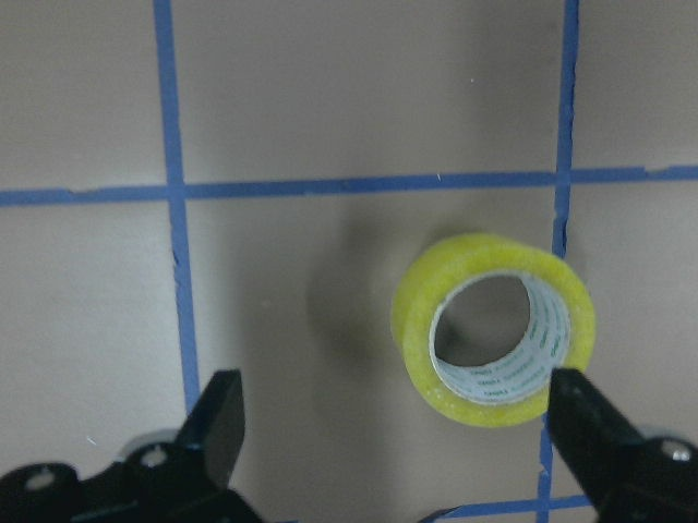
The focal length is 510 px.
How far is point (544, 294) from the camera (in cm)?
31.0
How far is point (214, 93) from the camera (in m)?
0.298
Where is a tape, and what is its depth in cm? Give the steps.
Location: (503, 392)
Endpoints: (423, 395), (555, 257)
Apparent size = √((555 - 423)² + (395 - 257)²) = 191 px
Real size ≈ 10.8 cm
Depth = focal length · real size / apparent size = 510 · 10.8 / 191 = 28.8 cm
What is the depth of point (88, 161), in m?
0.299
